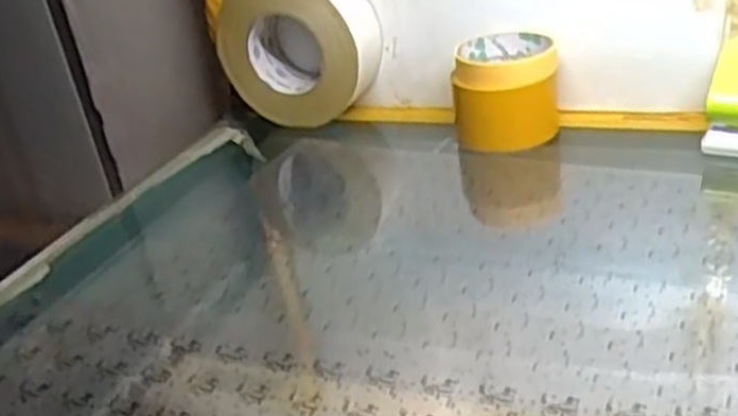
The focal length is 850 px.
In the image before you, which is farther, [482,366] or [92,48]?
[92,48]

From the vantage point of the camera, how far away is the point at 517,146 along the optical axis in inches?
28.51

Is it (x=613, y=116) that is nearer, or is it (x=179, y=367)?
(x=179, y=367)

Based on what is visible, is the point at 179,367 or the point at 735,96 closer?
the point at 179,367

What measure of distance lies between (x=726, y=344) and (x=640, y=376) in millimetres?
55

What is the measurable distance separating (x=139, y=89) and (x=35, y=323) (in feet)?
1.796

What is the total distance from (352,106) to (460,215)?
248mm

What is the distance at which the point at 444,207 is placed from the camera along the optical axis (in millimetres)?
641

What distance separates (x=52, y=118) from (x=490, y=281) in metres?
0.899

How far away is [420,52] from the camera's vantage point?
80.3 cm

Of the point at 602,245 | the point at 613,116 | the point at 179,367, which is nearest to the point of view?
the point at 179,367

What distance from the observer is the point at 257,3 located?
31.96 inches

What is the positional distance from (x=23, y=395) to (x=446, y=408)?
25.0 cm

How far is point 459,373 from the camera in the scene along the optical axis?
459mm

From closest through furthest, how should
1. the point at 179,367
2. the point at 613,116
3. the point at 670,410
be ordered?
the point at 670,410 → the point at 179,367 → the point at 613,116

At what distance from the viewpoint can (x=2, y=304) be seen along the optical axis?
60.4 centimetres

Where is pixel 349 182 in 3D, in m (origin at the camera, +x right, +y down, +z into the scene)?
(-0.017, -0.023, 0.771)

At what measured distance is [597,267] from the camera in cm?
53.0

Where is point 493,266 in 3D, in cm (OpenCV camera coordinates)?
(8.2, 3.9, 55.2)

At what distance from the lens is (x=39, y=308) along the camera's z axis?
59.7cm

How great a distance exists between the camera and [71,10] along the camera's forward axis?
1007 mm

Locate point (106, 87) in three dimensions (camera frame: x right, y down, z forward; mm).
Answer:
(-316, -144, 1058)

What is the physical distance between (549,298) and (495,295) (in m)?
0.033
